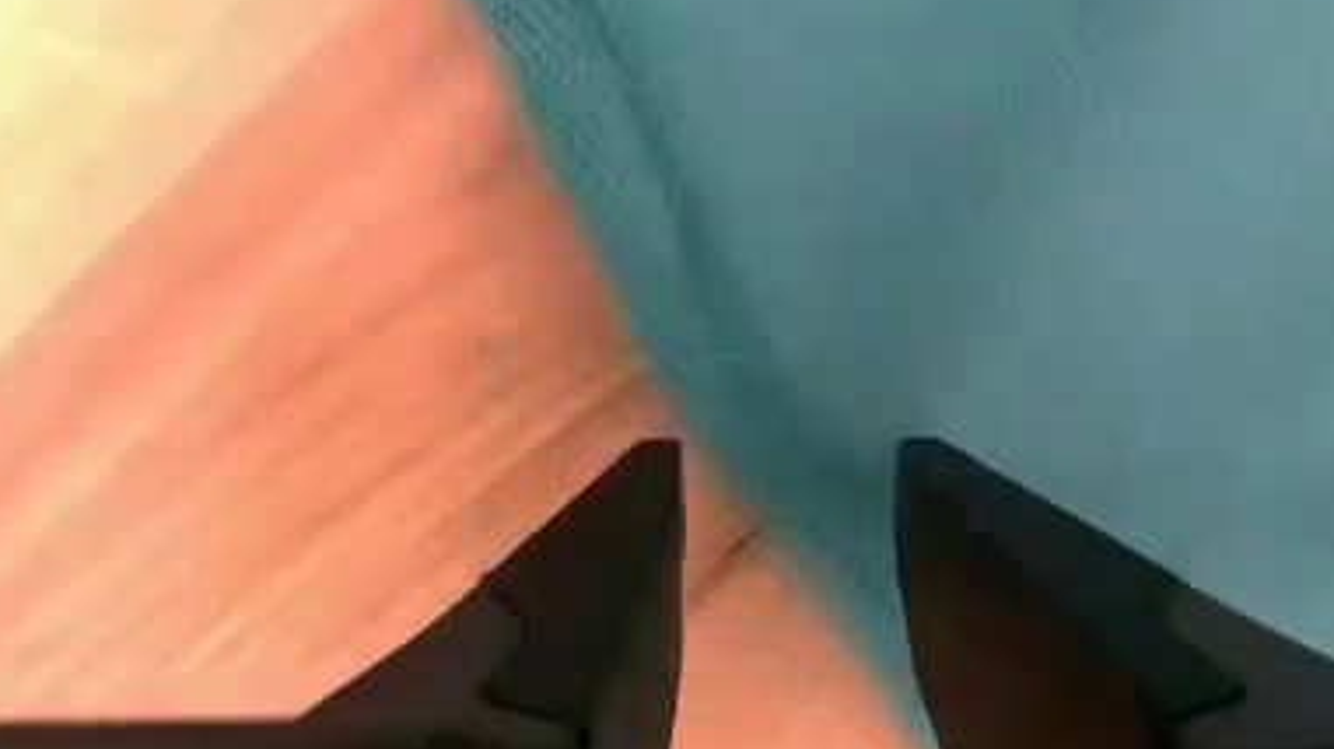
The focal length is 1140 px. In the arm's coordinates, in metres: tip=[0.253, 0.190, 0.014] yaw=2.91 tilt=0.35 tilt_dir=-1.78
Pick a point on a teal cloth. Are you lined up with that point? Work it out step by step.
Teal cloth: at (1157, 29)
Spot straight below the gripper: (799, 503)
Offset right in the picture ≈ 0.033 m
Offset up in the picture ≈ 0.045 m
Picture right, in the arm's axes = (cos(yaw), sin(yaw)) = (cos(2.91), sin(2.91)) = (-0.973, 0.230)
Picture up, in the arm's axes = (-sin(yaw), cos(yaw)) = (-0.230, -0.973)
Move = offset right × picture right + offset up × picture up = 0.033 × (-0.973, 0.230) + 0.045 × (-0.230, -0.973) = (-0.042, -0.036) m
Target = tip + move = (0.253, 0.190) + (-0.042, -0.036) = (0.211, 0.154) m
Distance to move = √((-0.042)² + (-0.036)²) = 0.055 m
Lined up (within 0.02 m)? 0.055 ≥ 0.02, so no
